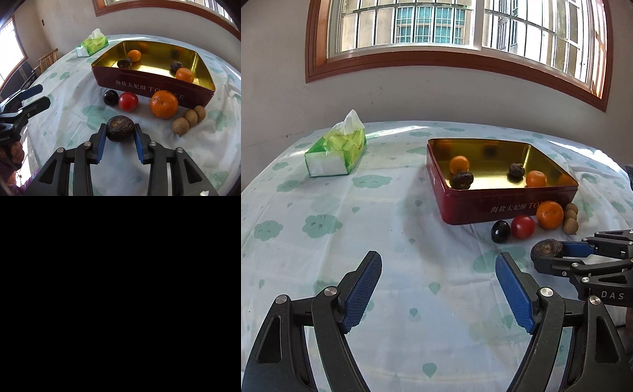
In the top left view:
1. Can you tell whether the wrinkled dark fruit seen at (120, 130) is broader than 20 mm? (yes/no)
yes
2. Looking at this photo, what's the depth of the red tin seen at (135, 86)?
152 mm
